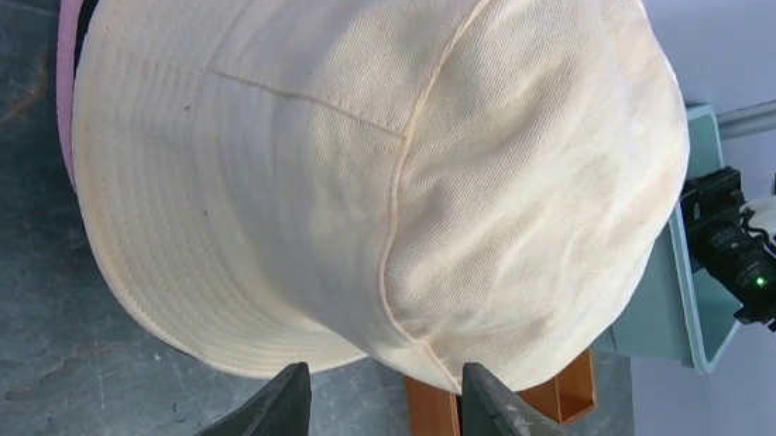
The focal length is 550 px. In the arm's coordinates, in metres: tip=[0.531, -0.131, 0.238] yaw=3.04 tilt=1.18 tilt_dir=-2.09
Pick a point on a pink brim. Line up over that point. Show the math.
Pink brim: pixel (65, 54)
Where the gripper would land: (109, 372)
Offset right in the image ≈ -0.053 m
Offset up in the image ≈ 0.127 m
Image right, in the arm's axes = (cos(yaw), sin(yaw)) = (cos(3.04), sin(3.04)) = (-0.995, 0.101)
Image up, in the arm's axes = (-sin(yaw), cos(yaw)) = (-0.101, -0.995)
Move = offset right × image right + offset up × image up = -0.053 × (-0.995, 0.101) + 0.127 × (-0.101, -0.995) = (0.040, -0.132) m
Target = tip + move = (0.531, -0.131) + (0.040, -0.132) = (0.571, -0.263) m
Length of the move = √(0.040² + (-0.132)²) = 0.138 m
Lined up already (within 0.02 m)? 0.138 ≥ 0.02, so no
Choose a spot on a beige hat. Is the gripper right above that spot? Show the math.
Beige hat: pixel (414, 165)
Where the gripper would land: (109, 372)
Offset right in the image ≈ 0.005 m
Offset up in the image ≈ 0.057 m
Image right, in the arm's axes = (cos(yaw), sin(yaw)) = (cos(3.04), sin(3.04)) = (-0.995, 0.101)
Image up, in the arm's axes = (-sin(yaw), cos(yaw)) = (-0.101, -0.995)
Move = offset right × image right + offset up × image up = 0.005 × (-0.995, 0.101) + 0.057 × (-0.101, -0.995) = (-0.011, -0.056) m
Target = tip + move = (0.531, -0.131) + (-0.011, -0.056) = (0.520, -0.187) m
Length of the move = √((-0.011)² + (-0.056)²) = 0.057 m
Lined up (within 0.02 m)? 0.057 ≥ 0.02, so no
